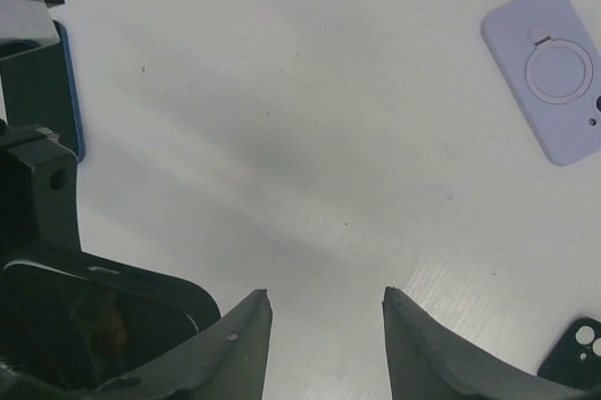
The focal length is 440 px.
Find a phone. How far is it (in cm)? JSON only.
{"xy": [36, 77], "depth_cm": 42.8}
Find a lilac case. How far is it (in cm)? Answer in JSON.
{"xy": [574, 108], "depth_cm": 37.9}
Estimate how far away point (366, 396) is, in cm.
40.2
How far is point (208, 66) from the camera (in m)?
0.419
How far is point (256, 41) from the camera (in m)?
0.415
